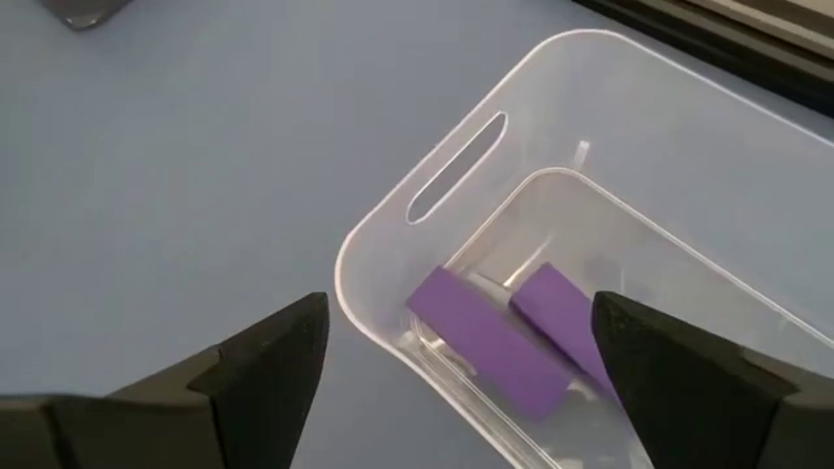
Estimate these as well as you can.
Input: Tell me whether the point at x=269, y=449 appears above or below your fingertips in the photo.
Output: The point at x=269, y=449 appears below the fingertips in the photo.
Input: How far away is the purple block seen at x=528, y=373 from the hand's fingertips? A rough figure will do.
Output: I estimate 8 cm.
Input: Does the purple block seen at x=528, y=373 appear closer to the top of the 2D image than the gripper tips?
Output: No.
